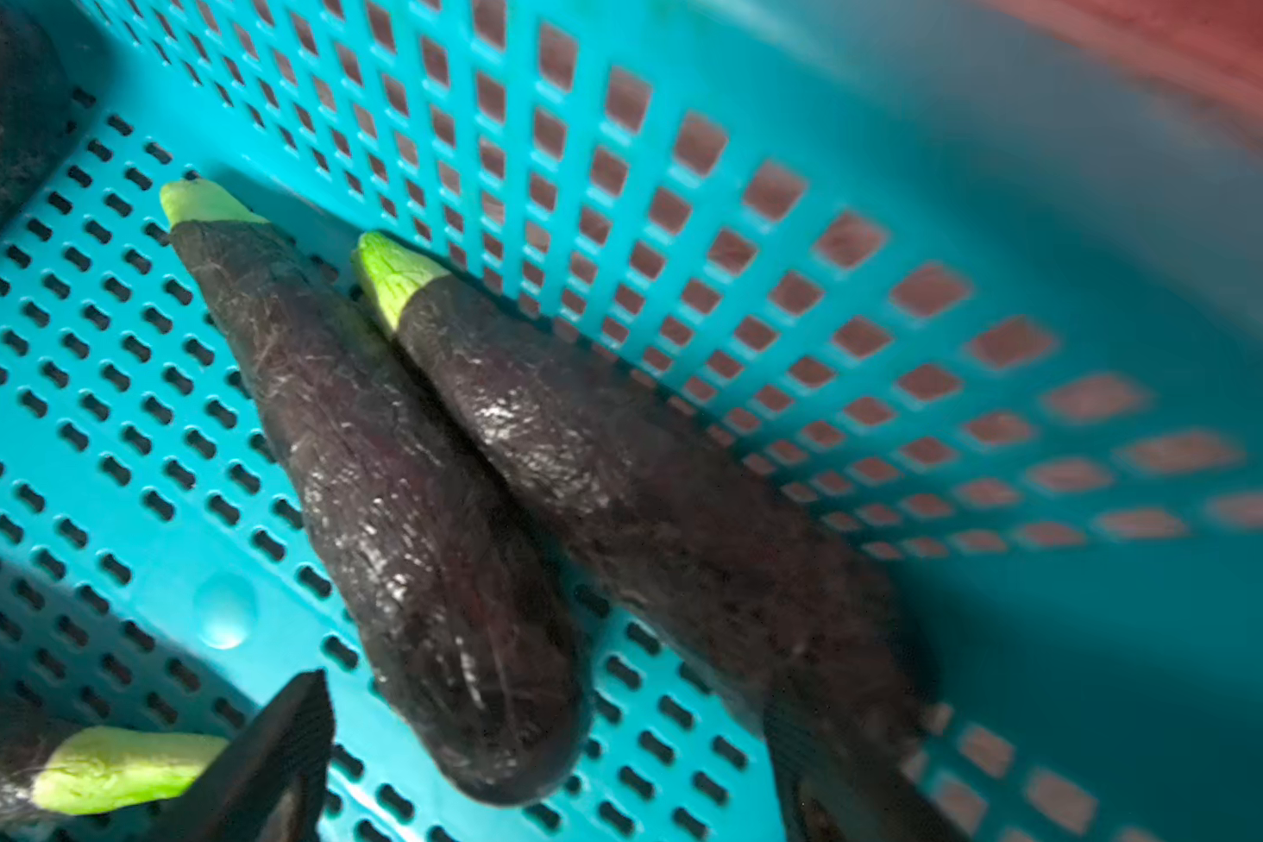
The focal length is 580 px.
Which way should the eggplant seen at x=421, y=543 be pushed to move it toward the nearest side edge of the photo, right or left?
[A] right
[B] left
[B]

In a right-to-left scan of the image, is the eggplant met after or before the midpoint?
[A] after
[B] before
[A]

